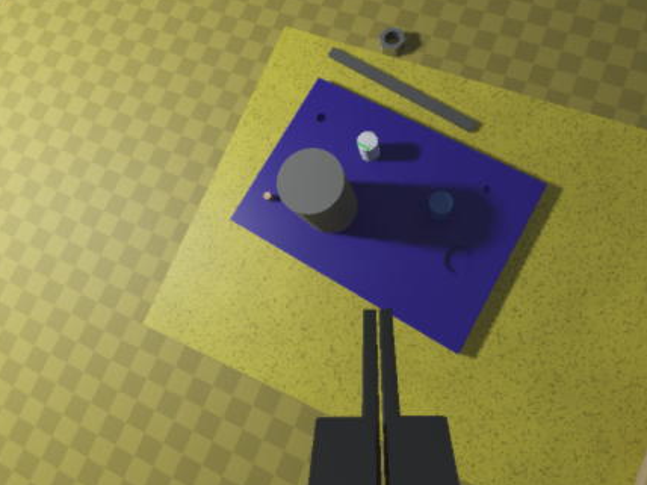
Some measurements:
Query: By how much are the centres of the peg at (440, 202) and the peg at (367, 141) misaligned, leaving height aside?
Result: about 68 millimeters
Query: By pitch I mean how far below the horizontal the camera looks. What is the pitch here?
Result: about 75 deg
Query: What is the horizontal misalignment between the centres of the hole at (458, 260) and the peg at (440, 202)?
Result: about 40 millimeters
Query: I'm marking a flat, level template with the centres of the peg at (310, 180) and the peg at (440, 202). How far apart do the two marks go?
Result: about 80 millimeters
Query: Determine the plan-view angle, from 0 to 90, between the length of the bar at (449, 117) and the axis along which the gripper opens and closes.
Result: about 35 deg
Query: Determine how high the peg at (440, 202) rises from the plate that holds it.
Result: about 20 millimeters
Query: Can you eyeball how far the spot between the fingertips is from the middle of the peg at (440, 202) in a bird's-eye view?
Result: about 82 millimeters
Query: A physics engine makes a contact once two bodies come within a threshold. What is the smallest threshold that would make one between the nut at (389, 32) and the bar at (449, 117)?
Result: about 17 millimeters
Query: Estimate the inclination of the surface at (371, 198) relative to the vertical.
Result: about 90 deg
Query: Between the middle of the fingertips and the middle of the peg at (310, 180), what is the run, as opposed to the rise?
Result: about 91 millimeters
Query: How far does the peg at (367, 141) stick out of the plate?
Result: about 22 millimeters
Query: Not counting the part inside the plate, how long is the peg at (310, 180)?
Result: about 65 millimeters
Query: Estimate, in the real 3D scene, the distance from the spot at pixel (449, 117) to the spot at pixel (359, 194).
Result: about 94 millimeters
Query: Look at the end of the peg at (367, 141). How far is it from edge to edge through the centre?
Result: about 15 millimeters
